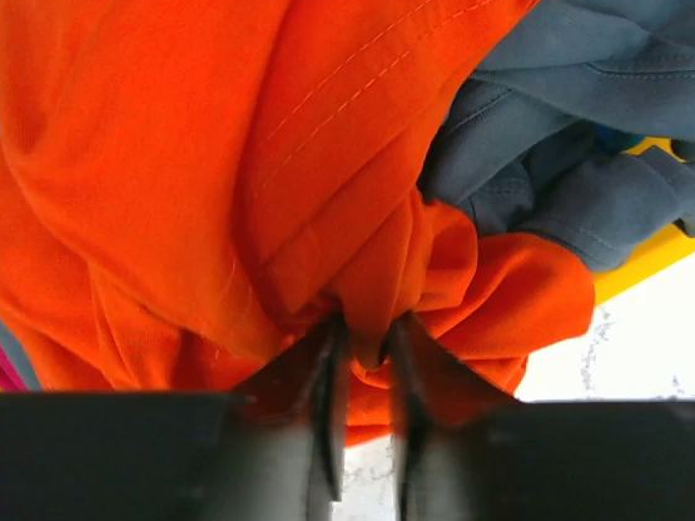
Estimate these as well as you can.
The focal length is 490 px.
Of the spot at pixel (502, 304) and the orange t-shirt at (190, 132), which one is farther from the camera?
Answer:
the spot at pixel (502, 304)
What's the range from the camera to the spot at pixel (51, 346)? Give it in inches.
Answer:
5.7 in
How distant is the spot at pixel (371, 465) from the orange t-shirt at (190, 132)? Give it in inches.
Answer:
9.2 in
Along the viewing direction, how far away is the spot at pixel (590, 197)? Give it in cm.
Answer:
15.6 cm
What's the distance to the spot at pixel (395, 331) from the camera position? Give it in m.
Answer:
0.116 m
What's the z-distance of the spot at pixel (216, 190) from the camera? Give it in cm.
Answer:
11.1 cm
